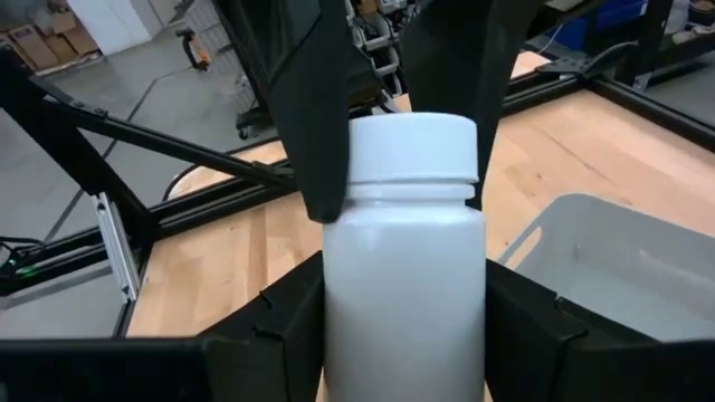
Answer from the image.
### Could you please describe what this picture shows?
The picture shows a white, unlabelled bottle with a lid between black gripper fingers, with a light wooden tabletop, a pale plastic bin and a black metal frame behind it.

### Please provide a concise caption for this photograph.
A robotic gripper with black fingers holds a white bottle above a wooden work surface.

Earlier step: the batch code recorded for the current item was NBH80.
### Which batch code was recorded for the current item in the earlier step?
The recorded batch code was NBH80.

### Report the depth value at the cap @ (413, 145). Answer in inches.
approx. 2.9in

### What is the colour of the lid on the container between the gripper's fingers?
The lid is white.

